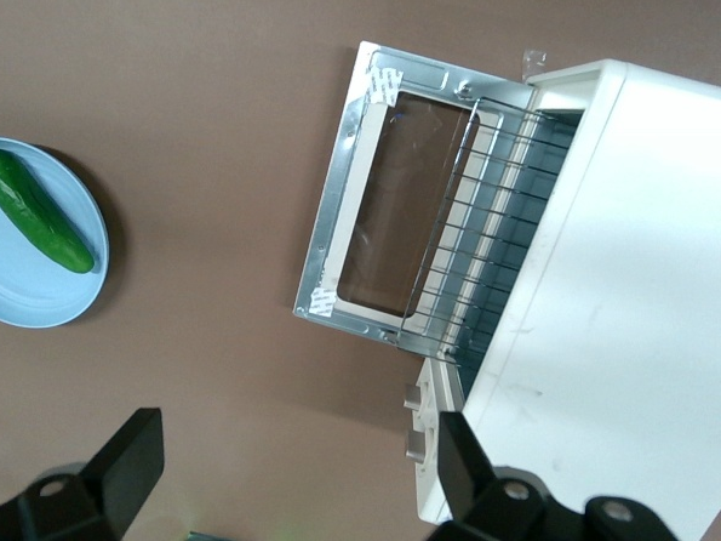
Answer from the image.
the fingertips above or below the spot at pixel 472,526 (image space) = above
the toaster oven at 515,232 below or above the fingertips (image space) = above
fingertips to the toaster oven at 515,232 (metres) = right 0.177, up 0.033, forward 0.298
